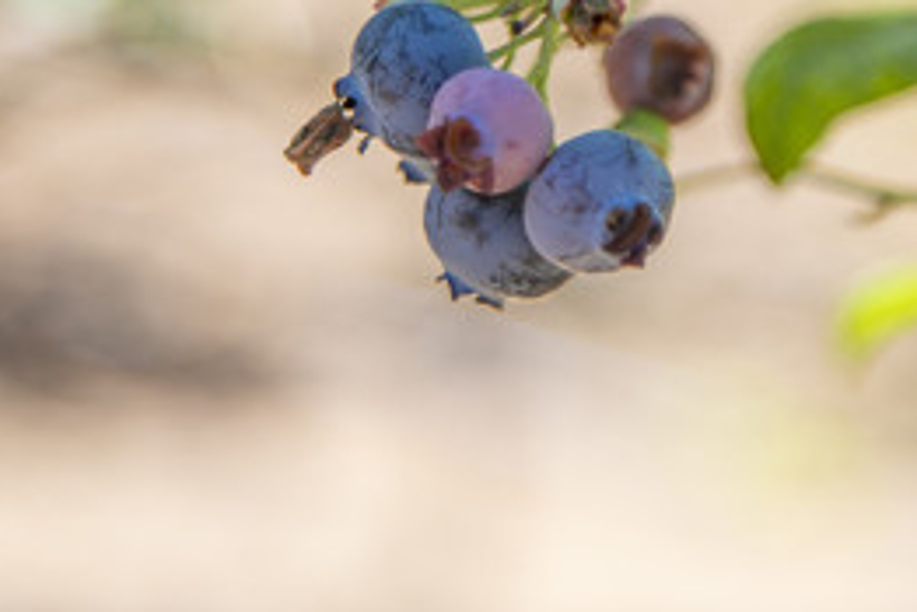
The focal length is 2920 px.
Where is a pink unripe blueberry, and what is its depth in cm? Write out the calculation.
Position in the image: (488, 131)
Endpoints: (432, 162), (544, 103)
Size in pixels = √((544 - 432)² + (162 - 103)²) = 127 px
Physical size ≈ 1.2 cm
Distance = focal length · physical size / size in pixels = 2920 · 1.2 / 127 = 27.6 cm
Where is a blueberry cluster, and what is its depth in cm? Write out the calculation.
Position in the image: (512, 145)
Endpoints: (313, 117), (670, 173)
Size in pixels = √((670 - 313)² + (173 - 117)²) = 361 px
Physical size ≈ 3.6 cm
Distance = focal length · physical size / size in pixels = 2920 · 3.6 / 361 = 29.1 cm
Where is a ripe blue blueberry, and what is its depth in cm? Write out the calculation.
Position in the image: (404, 68)
Endpoints: (362, 131), (446, 8)
Size in pixels = √((446 - 362)² + (131 - 8)²) = 149 px
Physical size ≈ 1.5 cm
Distance = focal length · physical size / size in pixels = 2920 · 1.5 / 149 = 29.4 cm
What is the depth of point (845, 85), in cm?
34.4
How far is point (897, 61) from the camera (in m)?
0.350
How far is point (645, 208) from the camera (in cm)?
28.9
